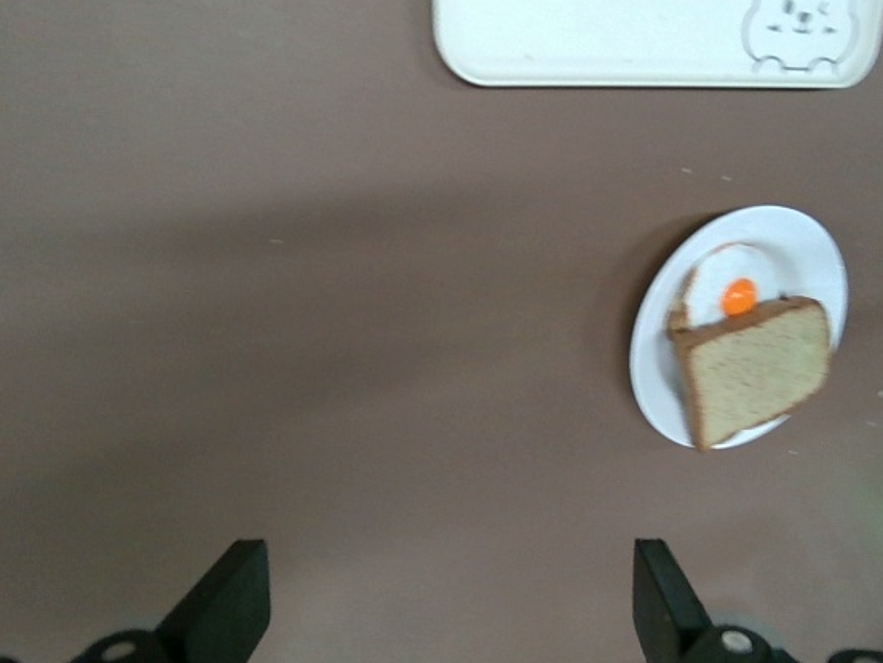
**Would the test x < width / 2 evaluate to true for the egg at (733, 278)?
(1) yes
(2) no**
2

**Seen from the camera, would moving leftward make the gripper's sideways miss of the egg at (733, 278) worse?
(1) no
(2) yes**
2

